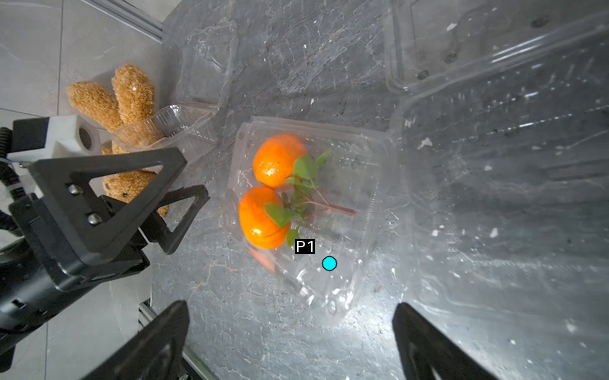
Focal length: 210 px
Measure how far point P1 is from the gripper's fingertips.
15.0 centimetres
